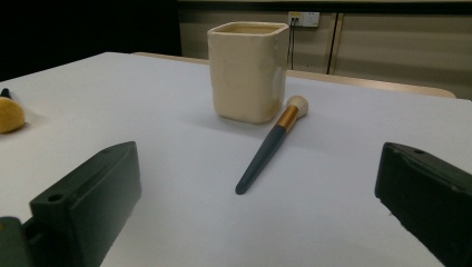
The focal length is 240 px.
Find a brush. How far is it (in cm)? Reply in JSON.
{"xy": [295, 111], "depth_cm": 29.5}
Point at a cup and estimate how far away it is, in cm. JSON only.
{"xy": [248, 45], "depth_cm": 25.0}
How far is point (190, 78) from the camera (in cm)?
46.4
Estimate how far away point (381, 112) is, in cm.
32.0
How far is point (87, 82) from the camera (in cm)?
46.6
